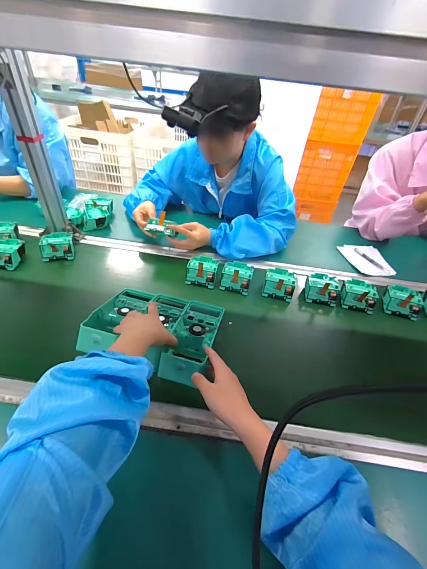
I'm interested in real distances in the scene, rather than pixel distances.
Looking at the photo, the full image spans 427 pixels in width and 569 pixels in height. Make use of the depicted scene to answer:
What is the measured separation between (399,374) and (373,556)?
756mm

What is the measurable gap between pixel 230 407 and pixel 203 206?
70.3 cm

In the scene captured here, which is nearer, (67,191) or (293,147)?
(67,191)

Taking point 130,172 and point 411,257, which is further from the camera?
point 130,172

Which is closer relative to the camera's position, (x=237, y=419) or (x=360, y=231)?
(x=237, y=419)

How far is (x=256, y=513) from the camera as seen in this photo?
217 mm

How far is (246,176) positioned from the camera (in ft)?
2.584

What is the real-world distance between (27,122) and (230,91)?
0.448 metres

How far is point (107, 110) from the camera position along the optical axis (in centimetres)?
159.7

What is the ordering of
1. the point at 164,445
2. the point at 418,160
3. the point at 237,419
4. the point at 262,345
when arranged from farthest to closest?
the point at 418,160 > the point at 262,345 > the point at 164,445 > the point at 237,419

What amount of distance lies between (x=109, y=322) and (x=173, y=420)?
0.767 ft

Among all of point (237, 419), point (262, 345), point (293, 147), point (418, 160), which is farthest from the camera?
point (293, 147)

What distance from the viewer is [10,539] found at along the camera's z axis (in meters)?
0.167

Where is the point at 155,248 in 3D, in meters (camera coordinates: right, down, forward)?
(-0.169, -0.105, 0.779)

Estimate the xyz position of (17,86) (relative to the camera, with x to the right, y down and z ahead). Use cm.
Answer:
(-39.2, -39.5, 53.3)

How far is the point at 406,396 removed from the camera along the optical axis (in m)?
0.833

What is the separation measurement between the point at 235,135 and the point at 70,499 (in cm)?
76.2

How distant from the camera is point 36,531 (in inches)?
7.10

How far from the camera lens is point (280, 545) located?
0.990ft

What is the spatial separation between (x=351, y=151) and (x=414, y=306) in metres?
1.431

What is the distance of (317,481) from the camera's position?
29.5 cm

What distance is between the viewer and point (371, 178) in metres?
0.865

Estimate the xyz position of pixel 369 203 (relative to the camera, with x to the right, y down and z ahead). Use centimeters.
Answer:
(51.4, -26.8, 88.0)
